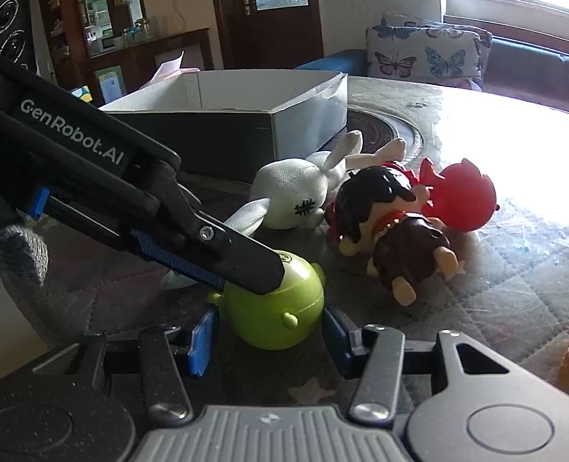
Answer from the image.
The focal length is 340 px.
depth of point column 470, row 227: 21.3 centimeters
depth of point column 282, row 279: 14.8 centimeters
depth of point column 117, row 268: 23.8 centimeters
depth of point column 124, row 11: 272.1 centimeters
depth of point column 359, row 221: 19.9 centimeters
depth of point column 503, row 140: 36.4 centimeters
